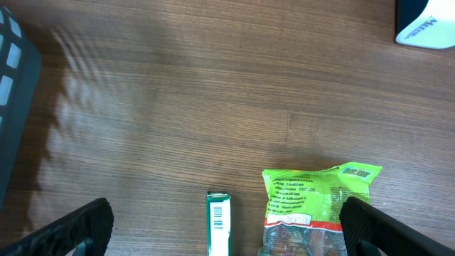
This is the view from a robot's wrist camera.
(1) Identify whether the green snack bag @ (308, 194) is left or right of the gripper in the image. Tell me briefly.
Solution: The green snack bag @ (308, 194)? right.
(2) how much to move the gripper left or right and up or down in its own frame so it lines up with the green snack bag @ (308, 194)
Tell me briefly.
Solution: Move the gripper 85 millimetres right and 96 millimetres down.
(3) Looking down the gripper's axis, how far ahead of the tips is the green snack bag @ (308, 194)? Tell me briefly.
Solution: 115 millimetres from the fingertips.
